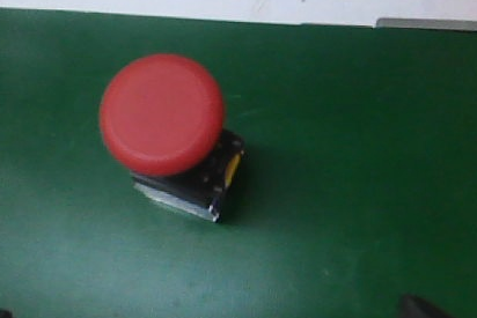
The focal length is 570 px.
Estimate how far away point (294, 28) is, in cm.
25.3
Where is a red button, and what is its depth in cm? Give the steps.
Pixel: (161, 104)
Edges: (100, 115), (224, 115)
Size in the image = 224 - 100 = 124 px
Real size ~ 3.7 cm
Distance = focal length * real size / size in the image = 570 * 3.7 / 124 = 17.0 cm
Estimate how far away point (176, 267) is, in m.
0.23
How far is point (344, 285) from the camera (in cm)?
22.3
